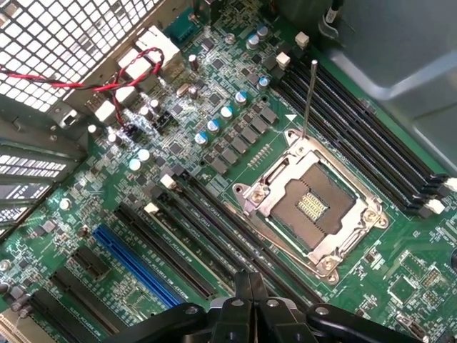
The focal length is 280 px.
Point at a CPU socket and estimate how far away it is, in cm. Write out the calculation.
Location: (308, 191)
Endpoints: (269, 169), (353, 247)
Span in pixels = sqrt((353 - 269)^2 + (247 - 169)^2) = 115 px
Actual span ≈ 8.3 cm
Depth = focal length * actual span / span in pixels = 280 * 8.3 / 115 = 20.2 cm
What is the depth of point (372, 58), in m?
0.189
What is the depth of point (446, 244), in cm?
20.9
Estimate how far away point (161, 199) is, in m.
0.191
